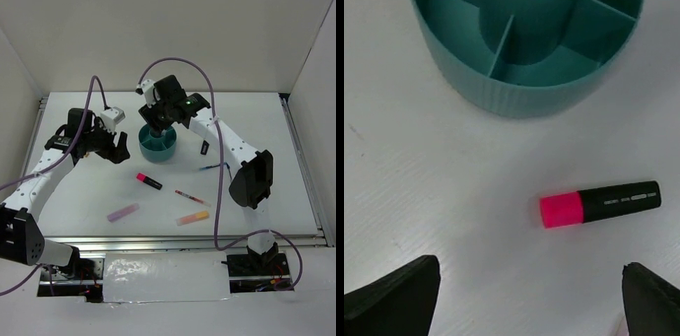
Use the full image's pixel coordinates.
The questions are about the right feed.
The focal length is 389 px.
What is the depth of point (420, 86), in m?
0.32
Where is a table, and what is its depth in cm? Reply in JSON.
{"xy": [530, 271], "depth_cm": 32.9}
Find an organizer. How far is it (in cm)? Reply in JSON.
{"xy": [524, 93], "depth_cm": 24.4}
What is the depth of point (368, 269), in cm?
30.9
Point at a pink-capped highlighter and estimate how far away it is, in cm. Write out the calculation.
Pixel: (600, 202)
Edge pixels: (540, 213), (660, 193)
Span in pixels = √((660 - 540)² + (213 - 193)²) = 122 px
Physical span ≈ 10.6 cm
Distance from the camera = focal length × physical span / span in pixels = 389 × 10.6 / 122 = 33.8 cm
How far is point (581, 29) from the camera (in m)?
0.28
